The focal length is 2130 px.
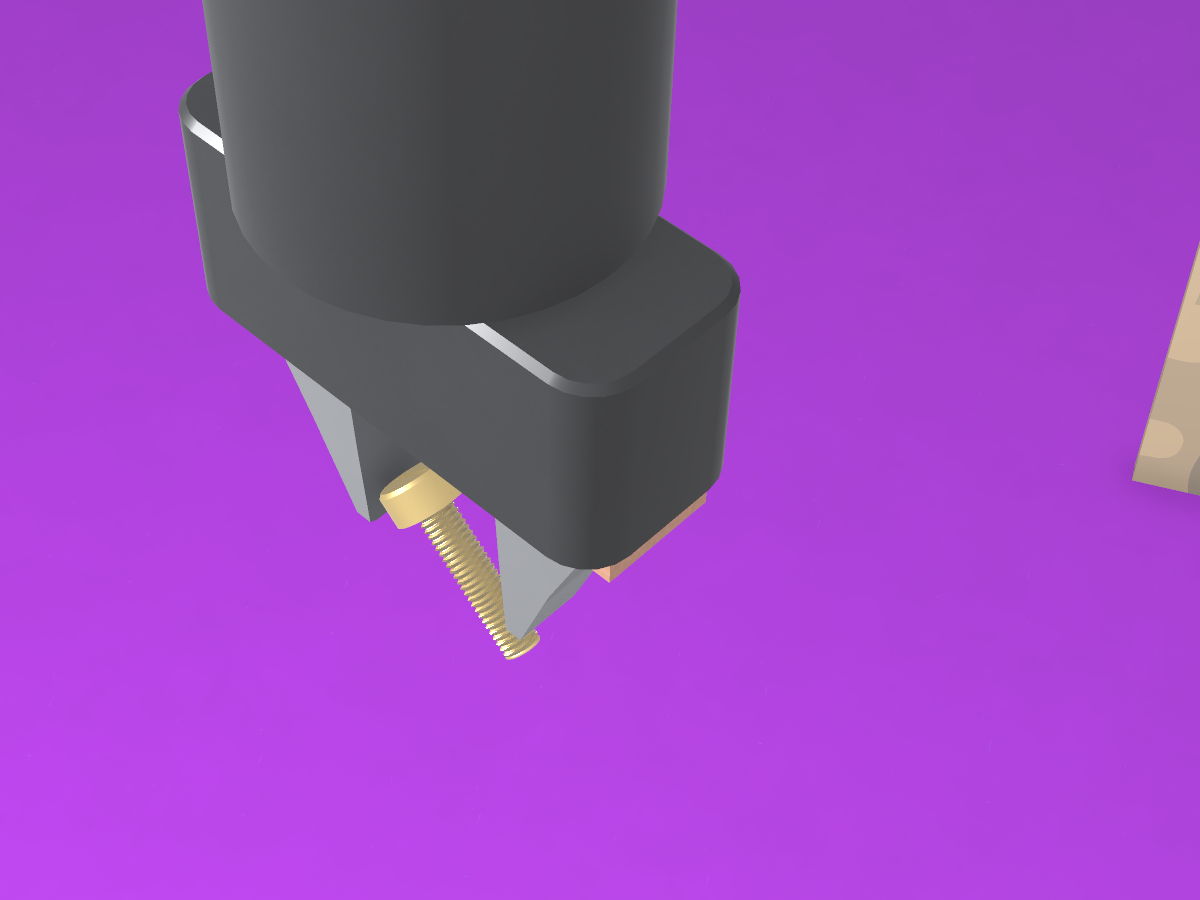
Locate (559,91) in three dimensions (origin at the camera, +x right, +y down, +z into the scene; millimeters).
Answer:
(-5, -47, 280)

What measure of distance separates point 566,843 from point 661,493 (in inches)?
52.32

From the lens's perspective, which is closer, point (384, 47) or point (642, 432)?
point (384, 47)

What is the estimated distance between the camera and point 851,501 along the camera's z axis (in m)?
1.855

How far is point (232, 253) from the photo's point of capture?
354 mm

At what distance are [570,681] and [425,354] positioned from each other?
1416 mm

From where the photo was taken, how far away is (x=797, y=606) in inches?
70.03

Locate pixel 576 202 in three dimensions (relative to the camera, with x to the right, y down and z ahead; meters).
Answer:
(-0.003, -0.034, 0.297)

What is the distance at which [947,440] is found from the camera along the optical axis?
1.903 meters

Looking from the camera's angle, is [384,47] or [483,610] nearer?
[384,47]

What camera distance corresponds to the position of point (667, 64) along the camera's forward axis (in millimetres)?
301

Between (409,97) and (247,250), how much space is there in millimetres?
82

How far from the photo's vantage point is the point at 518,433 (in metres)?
0.319

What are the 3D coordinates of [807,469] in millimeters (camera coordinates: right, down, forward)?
(183, 17, 1879)

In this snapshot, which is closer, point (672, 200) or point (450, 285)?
point (450, 285)

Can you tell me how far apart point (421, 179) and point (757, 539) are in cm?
155.3

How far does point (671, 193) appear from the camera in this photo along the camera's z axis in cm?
212.0

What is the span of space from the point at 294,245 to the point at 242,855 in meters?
1.377

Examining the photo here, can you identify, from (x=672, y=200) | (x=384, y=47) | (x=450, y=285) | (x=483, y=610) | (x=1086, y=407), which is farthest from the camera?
(x=672, y=200)

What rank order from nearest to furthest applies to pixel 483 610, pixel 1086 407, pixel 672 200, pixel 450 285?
pixel 450 285 → pixel 483 610 → pixel 1086 407 → pixel 672 200

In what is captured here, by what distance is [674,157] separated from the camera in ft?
7.073

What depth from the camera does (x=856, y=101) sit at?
2216 mm

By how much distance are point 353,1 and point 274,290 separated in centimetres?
9.3
